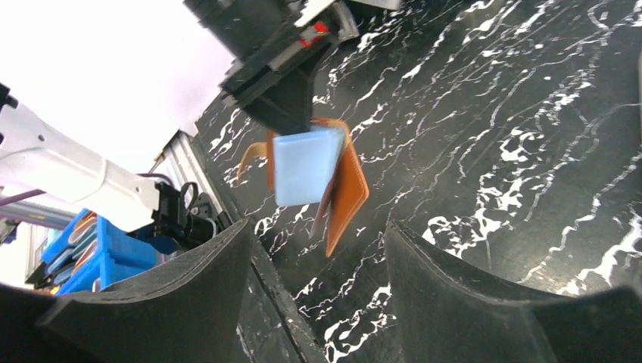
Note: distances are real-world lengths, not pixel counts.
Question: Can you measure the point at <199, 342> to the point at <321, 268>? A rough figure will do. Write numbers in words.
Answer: Thirty-six centimetres

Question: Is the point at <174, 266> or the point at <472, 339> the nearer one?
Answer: The point at <472, 339>

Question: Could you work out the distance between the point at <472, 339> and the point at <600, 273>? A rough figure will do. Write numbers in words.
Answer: Thirty-two centimetres

